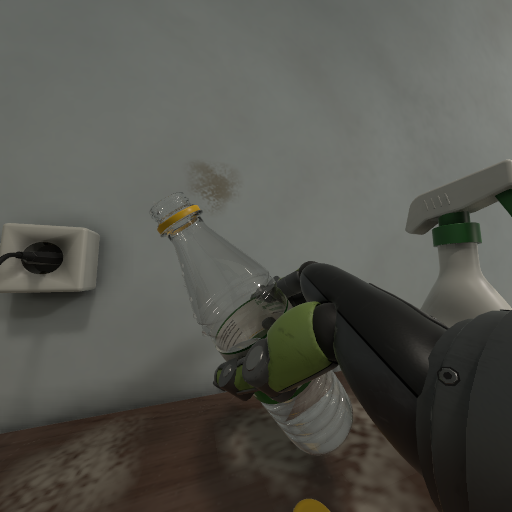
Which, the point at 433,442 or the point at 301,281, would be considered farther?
the point at 301,281

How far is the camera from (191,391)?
301 mm

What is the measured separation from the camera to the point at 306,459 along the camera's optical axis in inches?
7.54

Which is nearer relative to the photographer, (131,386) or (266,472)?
(266,472)

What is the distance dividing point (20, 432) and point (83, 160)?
0.349 metres

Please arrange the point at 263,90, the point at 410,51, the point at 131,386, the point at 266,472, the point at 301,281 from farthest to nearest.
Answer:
the point at 410,51 > the point at 263,90 > the point at 131,386 > the point at 266,472 > the point at 301,281

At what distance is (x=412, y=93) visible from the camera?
1.790ft

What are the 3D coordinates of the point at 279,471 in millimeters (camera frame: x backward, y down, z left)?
(-180, 198, -22)

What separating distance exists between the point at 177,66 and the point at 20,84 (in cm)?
22.4

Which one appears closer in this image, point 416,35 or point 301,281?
point 301,281

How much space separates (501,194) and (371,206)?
31.1 centimetres

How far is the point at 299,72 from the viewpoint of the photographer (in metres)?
0.428

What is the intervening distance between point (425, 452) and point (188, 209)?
0.433 ft

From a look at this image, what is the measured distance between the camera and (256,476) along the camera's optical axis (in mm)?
175

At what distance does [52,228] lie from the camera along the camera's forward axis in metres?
0.235

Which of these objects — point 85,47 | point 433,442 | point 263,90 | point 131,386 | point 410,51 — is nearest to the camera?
point 433,442

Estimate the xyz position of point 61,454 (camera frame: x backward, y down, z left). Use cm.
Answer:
(-19.7, 20.0, 19.6)

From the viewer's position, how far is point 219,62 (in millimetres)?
371

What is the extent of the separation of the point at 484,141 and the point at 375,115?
47.1 cm

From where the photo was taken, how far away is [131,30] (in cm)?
32.6

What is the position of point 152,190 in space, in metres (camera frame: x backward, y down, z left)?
(-0.312, -0.104, 0.165)

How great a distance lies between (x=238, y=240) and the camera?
0.348m

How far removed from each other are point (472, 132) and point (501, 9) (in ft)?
2.201
